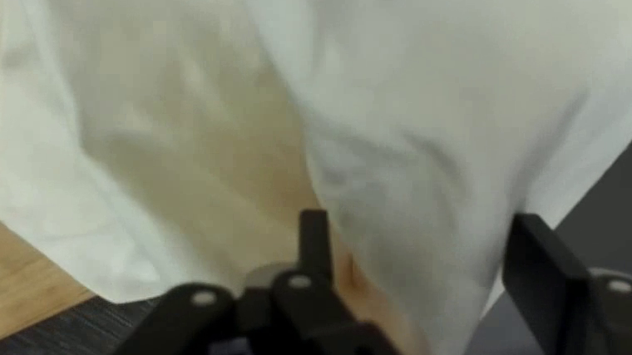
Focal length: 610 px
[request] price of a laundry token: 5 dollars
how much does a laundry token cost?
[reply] a laundry token costs 5 dollars.
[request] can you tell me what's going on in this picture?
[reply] a close-up, blurry view of some pale, wrinkled fabric with black gripper fingers at the bottom and a bit of wood-look surface in the lower left corner.
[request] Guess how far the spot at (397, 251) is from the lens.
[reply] around 0.159 m
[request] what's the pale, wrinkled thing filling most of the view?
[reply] a piece of white fabric
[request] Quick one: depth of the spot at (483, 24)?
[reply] around 0.157 m
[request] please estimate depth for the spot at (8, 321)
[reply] around 0.321 m
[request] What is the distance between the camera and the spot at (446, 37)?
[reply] around 0.157 m
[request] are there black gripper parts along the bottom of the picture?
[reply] yes, there are
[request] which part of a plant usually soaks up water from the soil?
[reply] the roots
